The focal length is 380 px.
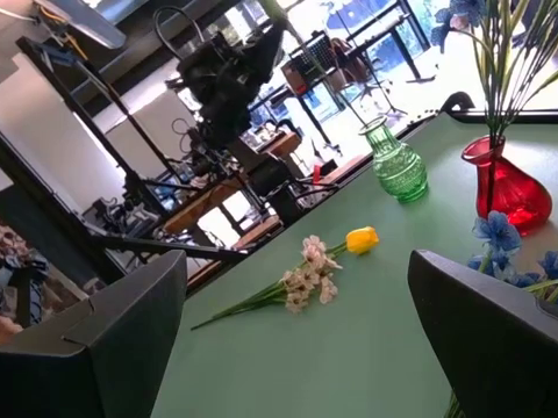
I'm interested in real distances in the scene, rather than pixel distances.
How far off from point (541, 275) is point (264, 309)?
0.382m

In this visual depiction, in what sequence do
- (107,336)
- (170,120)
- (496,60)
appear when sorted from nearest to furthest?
1. (107,336)
2. (496,60)
3. (170,120)

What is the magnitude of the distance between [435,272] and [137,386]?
72 millimetres

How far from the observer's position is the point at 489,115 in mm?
361

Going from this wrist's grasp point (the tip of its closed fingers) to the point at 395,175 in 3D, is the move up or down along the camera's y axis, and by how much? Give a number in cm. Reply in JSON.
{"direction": "up", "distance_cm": 6.7}

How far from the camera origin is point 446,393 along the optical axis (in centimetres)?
30.5

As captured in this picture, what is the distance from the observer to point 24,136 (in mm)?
3660

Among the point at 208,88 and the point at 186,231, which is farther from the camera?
the point at 186,231

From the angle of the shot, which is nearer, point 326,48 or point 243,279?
point 243,279

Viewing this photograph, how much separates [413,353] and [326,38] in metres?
4.195

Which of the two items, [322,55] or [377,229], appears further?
[322,55]

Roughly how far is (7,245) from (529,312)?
4.417 meters

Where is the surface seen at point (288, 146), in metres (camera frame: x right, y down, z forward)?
(0.049, -0.317, 1.938)

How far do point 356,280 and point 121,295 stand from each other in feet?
1.510

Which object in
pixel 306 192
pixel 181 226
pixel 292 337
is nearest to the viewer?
pixel 292 337

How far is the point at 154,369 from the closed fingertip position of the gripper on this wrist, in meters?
0.048

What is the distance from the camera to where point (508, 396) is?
0.072 meters

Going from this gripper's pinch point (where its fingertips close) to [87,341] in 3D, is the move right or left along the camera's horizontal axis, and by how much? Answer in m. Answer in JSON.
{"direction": "left", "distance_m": 0.039}

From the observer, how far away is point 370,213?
0.642 m

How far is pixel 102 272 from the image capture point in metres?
0.735

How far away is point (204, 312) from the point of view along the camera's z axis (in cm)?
69.7

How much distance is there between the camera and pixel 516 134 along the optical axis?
0.571 meters

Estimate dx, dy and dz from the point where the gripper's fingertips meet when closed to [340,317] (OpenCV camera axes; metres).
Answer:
(0.066, 0.115, 0.357)

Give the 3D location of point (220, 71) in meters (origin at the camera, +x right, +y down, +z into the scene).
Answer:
(-0.089, -0.207, 0.567)

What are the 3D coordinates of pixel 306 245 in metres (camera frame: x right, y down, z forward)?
(0.041, 0.055, 0.574)

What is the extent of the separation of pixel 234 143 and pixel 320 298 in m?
0.350

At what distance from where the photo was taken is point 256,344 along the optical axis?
20.74 inches
